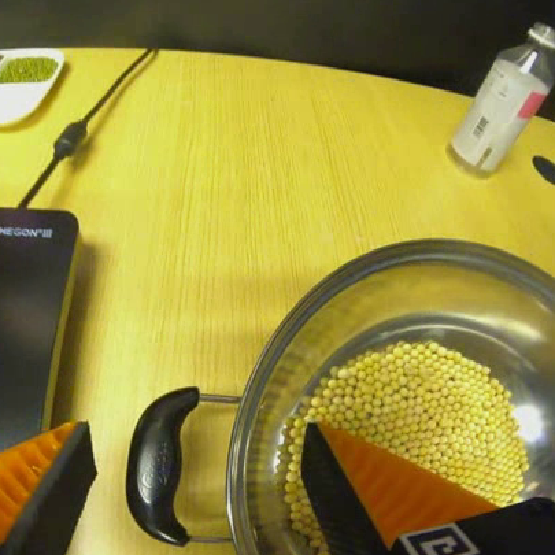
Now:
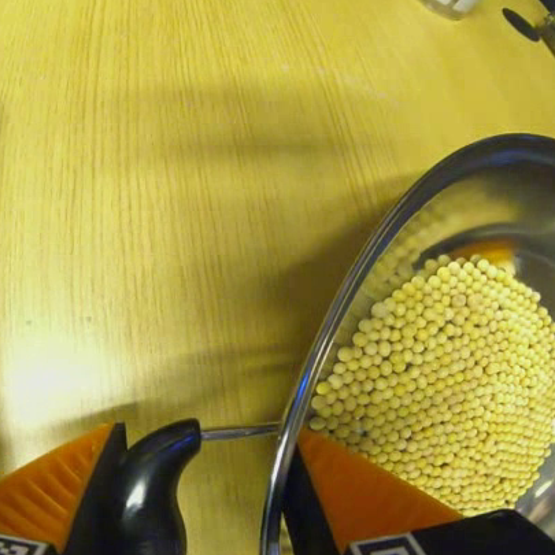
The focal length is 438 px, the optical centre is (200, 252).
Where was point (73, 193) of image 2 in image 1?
[162, 325]
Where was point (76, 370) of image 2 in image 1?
hidden
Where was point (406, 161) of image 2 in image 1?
hidden
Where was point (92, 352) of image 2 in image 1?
hidden
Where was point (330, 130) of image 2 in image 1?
hidden
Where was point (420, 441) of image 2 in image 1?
hidden
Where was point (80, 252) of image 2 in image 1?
[162, 368]
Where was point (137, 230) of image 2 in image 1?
[206, 357]
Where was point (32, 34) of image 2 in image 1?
[138, 192]
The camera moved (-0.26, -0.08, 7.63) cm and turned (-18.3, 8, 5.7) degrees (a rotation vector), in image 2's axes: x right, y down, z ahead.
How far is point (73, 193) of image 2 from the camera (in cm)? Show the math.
In image 1: (162, 325)
Lens distortion: too large to triangulate
Depth ≈ 19.3 cm
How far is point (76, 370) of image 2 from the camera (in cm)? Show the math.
In image 1: hidden, so can't triangulate
Depth ≈ 17.2 cm
